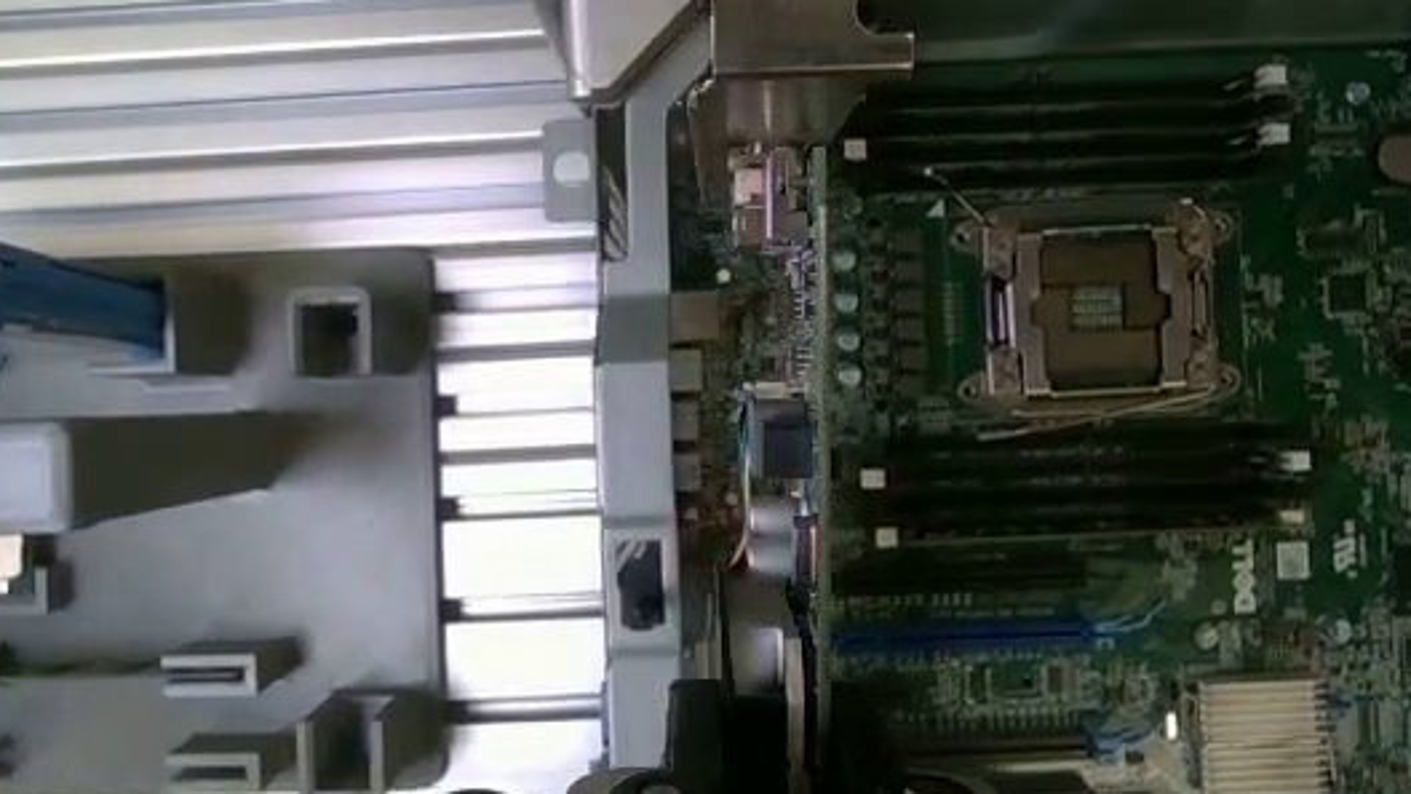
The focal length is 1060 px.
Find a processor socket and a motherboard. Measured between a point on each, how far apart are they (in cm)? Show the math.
Processor socket: pixel (1096, 287), depth ~ 37.8 cm
Motherboard: pixel (1096, 386), depth ~ 37.8 cm
Difference across the image ~ 3.6 cm
Depth difference = 37.8 - 37.8 = 0.0 cm
Total distance = sqrt(difference across the image**2 + depth difference**2) = sqrt(3.6**2 + 0.0**2) = 3.6 cm
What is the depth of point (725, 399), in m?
0.380
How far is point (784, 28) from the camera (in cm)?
14.9
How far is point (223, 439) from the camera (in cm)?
36.2
